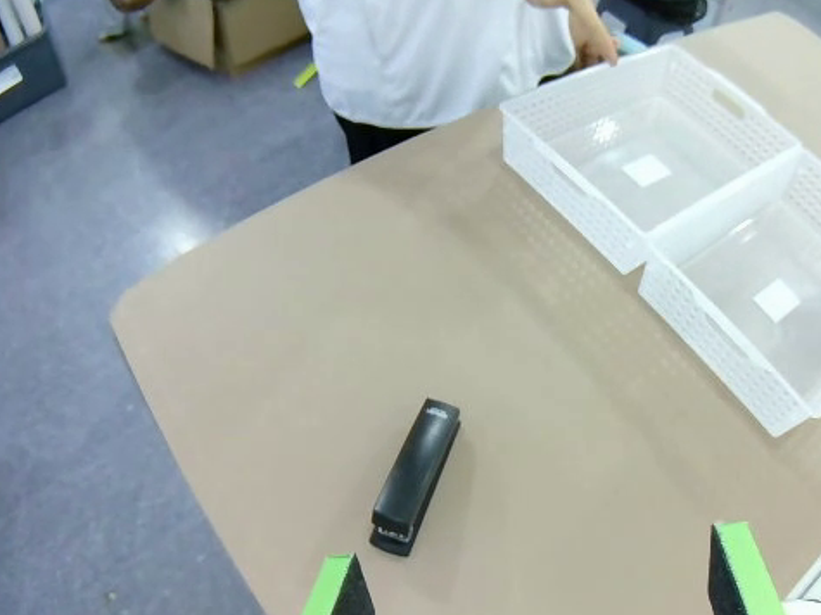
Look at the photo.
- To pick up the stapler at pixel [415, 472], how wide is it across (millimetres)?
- 34mm
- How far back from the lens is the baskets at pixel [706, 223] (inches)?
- 23.0in
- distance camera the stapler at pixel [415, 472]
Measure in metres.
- 0.445m
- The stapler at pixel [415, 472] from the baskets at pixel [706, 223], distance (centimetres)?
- 37.8cm
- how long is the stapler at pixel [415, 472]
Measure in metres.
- 0.119m
